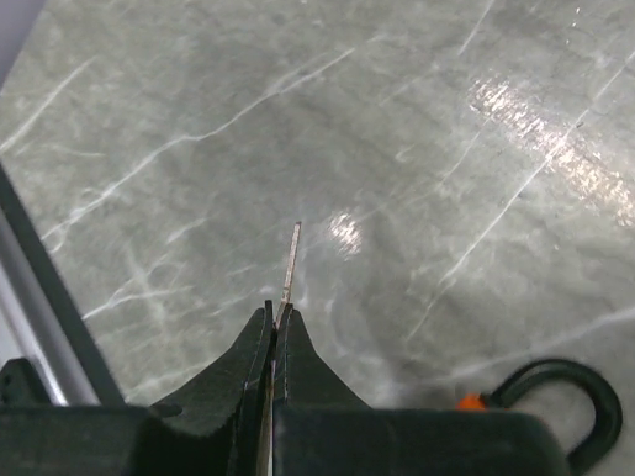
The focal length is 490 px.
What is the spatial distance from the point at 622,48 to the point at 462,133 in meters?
0.051

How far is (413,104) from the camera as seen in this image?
0.182 metres

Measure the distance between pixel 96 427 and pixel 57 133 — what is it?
0.303 meters

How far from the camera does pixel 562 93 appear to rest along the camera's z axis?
0.519ft

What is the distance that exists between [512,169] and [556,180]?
0.014 m

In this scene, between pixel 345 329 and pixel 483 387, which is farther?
pixel 345 329

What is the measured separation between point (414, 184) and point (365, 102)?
0.126ft

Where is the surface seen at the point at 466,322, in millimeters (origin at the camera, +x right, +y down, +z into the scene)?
(51, 29, 168)

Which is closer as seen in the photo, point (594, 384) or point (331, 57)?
point (594, 384)

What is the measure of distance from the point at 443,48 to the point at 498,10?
0.021 m

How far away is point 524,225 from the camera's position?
0.161 meters

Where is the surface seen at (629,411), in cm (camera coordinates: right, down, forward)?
(9.2, 5.1, 14.4)

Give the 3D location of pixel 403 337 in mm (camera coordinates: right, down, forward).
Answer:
(32, 37, 178)

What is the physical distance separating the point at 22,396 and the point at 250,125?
0.693ft

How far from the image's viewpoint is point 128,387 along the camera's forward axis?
0.812 feet

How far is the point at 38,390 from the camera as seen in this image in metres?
0.276

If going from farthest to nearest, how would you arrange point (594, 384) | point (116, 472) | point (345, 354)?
1. point (345, 354)
2. point (594, 384)
3. point (116, 472)

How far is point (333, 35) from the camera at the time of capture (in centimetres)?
19.9

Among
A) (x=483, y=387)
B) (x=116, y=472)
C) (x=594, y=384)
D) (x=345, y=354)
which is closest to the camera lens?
(x=116, y=472)

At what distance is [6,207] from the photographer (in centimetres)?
32.2

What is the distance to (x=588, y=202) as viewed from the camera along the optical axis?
15.3 centimetres

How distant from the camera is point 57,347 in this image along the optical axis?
11.18 inches

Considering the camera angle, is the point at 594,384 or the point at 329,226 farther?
the point at 329,226
